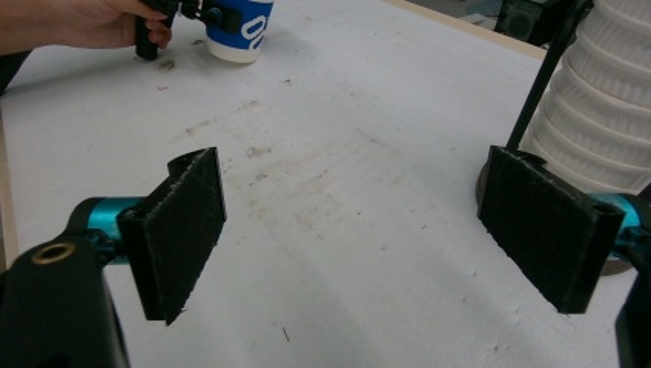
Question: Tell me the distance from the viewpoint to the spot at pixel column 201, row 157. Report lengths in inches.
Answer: 3.7

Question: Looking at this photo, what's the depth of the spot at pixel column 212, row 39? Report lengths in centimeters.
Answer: 36.4

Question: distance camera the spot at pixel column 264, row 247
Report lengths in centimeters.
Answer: 21.8

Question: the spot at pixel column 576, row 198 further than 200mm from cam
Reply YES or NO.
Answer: NO

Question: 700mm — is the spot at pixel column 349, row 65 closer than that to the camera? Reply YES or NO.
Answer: YES

